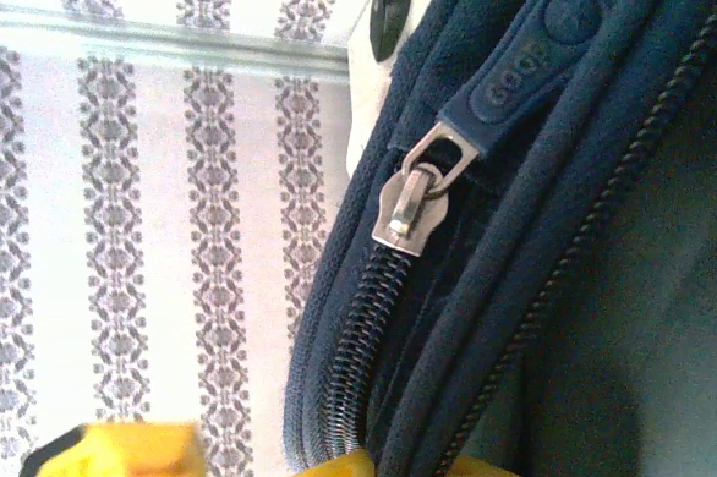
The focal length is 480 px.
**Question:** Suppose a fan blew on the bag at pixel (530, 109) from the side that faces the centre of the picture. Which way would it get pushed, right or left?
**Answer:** right

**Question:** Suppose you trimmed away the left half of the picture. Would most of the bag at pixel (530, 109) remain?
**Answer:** yes

